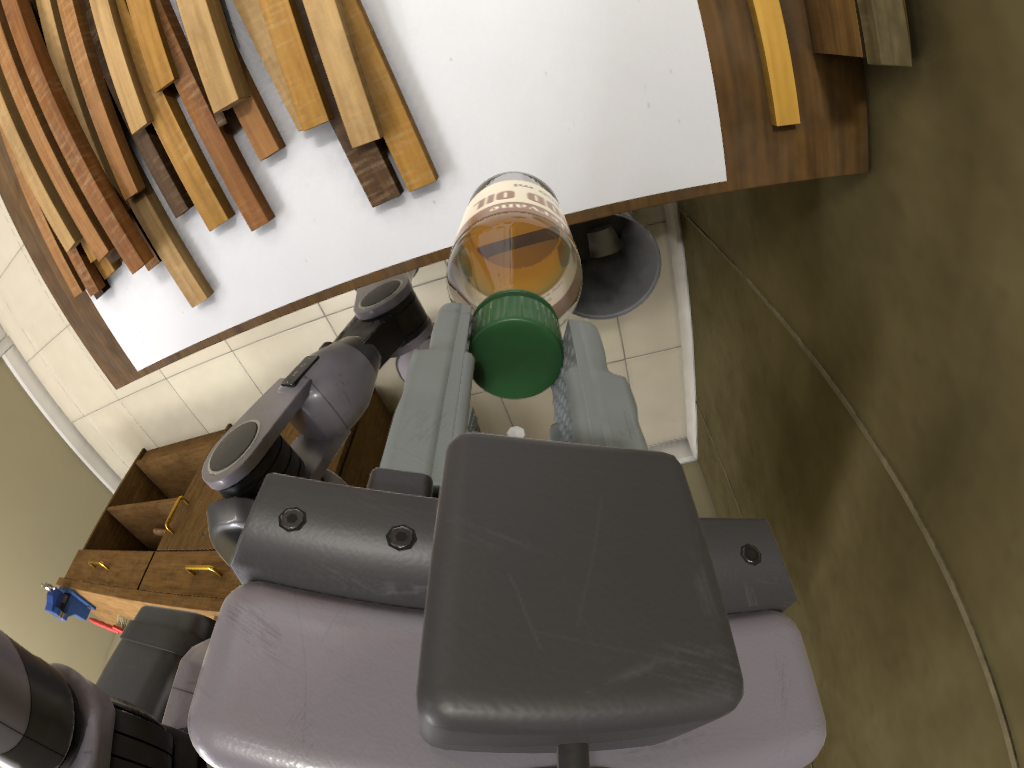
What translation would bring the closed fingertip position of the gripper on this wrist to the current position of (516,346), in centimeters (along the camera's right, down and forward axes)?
(0.1, 0.1, -1.4)

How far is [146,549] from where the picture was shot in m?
1.531

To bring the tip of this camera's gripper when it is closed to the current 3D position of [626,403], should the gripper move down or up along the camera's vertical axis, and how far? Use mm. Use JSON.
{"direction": "down", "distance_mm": 18}

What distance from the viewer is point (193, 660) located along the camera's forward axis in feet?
1.029

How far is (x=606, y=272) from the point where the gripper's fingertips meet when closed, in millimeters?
996

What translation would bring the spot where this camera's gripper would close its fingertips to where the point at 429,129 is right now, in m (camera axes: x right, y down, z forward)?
(-0.058, -0.165, 0.128)

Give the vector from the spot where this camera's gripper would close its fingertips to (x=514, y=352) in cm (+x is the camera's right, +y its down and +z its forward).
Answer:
(0.0, 0.3, -1.2)

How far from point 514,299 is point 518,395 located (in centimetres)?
3.2

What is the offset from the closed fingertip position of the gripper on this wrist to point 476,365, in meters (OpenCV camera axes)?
(-0.012, 0.007, -0.009)

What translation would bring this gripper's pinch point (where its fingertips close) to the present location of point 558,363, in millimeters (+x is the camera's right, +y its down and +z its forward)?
(14, 6, -10)

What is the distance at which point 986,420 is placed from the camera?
0.666 feet

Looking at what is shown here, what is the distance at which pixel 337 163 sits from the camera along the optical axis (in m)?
0.298

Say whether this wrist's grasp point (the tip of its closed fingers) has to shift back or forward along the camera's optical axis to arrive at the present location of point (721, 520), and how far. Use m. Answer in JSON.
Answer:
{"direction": "back", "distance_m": 0.080}

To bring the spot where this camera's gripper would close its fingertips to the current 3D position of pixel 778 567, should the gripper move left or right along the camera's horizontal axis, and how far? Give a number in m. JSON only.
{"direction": "right", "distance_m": 0.048}

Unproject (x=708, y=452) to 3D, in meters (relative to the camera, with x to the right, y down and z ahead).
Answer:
(0.588, 0.205, 1.288)

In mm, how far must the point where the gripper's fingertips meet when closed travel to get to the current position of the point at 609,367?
1256

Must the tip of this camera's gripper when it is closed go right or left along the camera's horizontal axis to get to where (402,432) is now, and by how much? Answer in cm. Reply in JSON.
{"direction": "left", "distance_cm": 2.4}

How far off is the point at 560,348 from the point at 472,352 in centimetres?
2.8

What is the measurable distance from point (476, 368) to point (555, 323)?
3.0 cm

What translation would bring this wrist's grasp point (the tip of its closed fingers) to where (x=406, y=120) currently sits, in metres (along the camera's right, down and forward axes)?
(-0.071, -0.164, 0.112)
